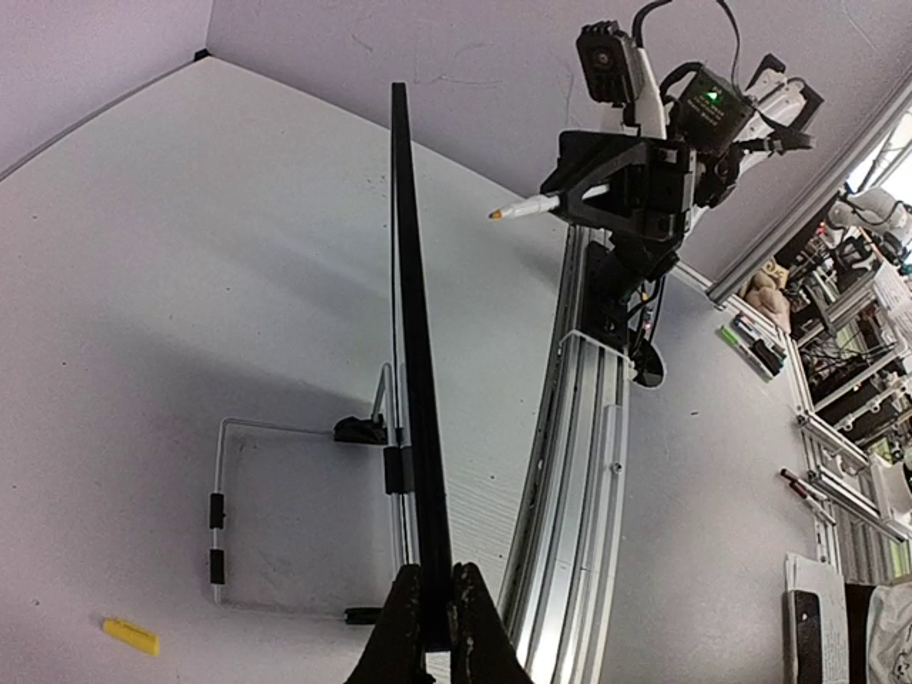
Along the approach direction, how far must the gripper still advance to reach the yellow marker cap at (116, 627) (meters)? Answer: 0.067
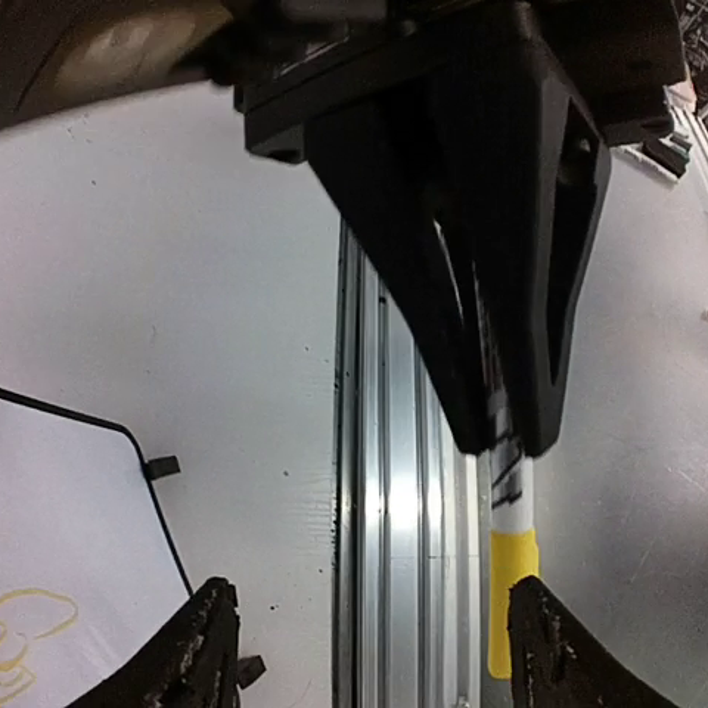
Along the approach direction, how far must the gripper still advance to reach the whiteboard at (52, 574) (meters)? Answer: 0.053
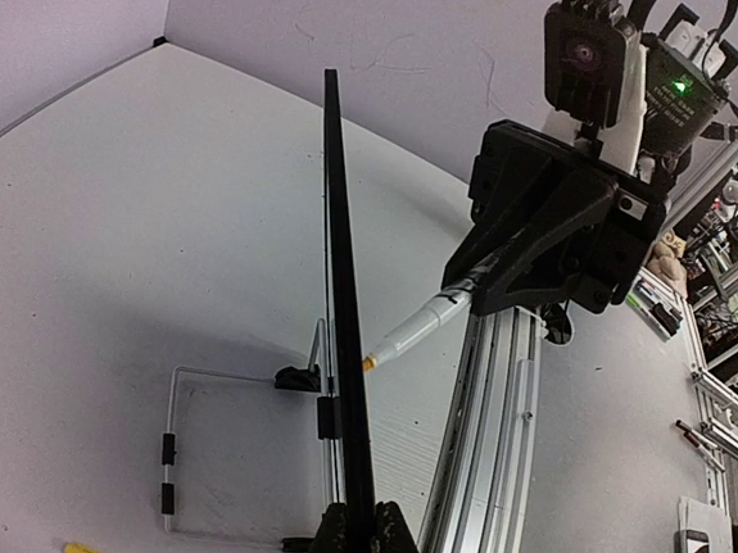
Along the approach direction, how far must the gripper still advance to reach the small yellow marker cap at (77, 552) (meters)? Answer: 0.076
